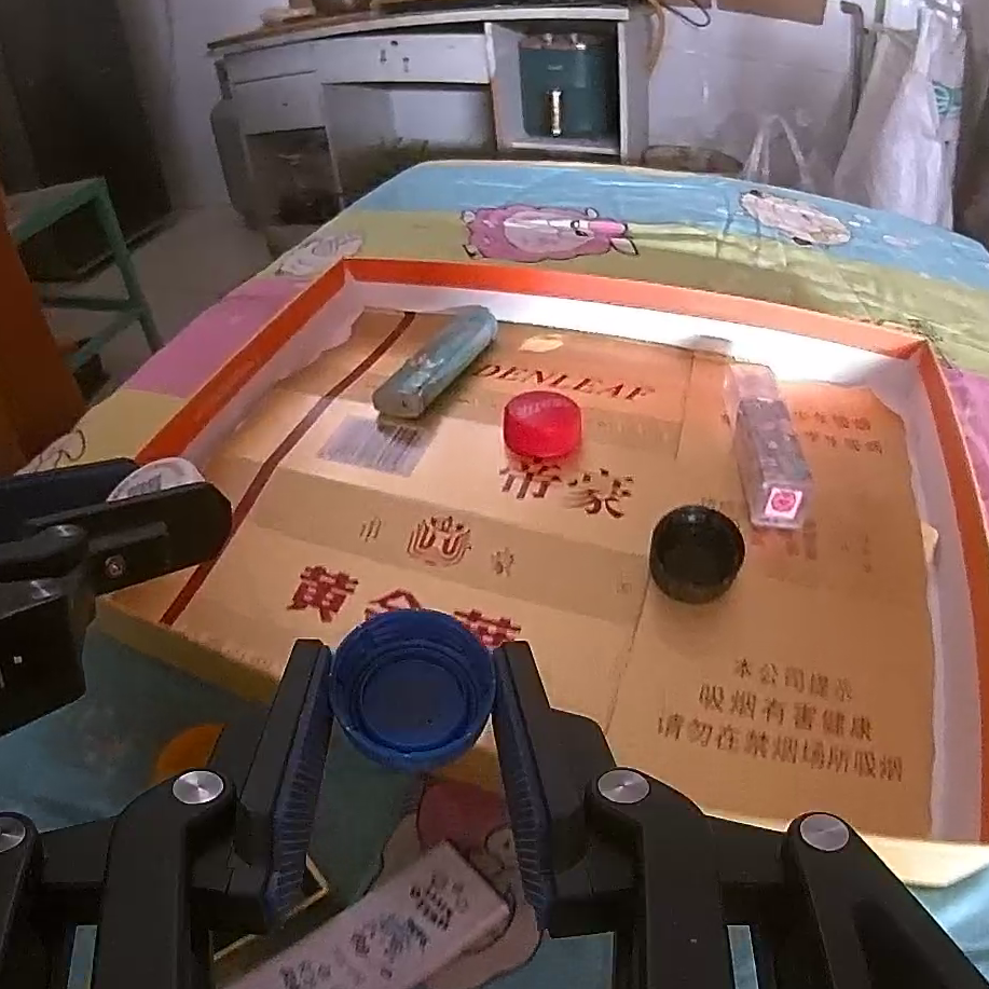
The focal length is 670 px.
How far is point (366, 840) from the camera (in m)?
0.16
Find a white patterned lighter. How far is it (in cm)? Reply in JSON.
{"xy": [366, 963], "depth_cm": 12.5}
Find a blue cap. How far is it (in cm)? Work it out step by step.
Location: (411, 699)
Edge pixels: (414, 609), (414, 771)
Size in the image = 771 - 609 = 162 px
Real size ≈ 3.0 cm
Depth = focal length × real size / size in the image = 670 × 3.0 / 162 = 12.4 cm
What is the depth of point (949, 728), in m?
0.14
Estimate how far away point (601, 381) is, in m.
0.28
